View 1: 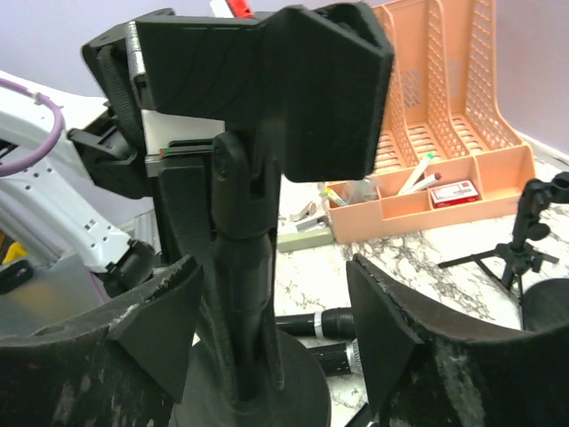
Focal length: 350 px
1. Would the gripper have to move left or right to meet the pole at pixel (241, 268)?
Left
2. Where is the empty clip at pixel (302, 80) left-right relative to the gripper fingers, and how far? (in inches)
Right by 0.4 inches
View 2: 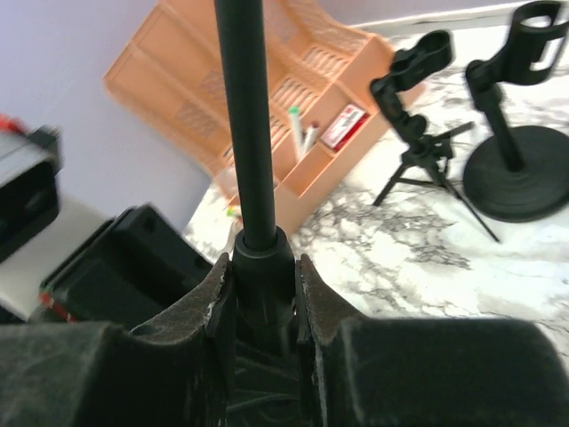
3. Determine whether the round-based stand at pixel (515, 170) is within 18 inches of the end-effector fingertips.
Yes
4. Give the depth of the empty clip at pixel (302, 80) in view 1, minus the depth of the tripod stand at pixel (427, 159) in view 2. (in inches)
-11.1 inches
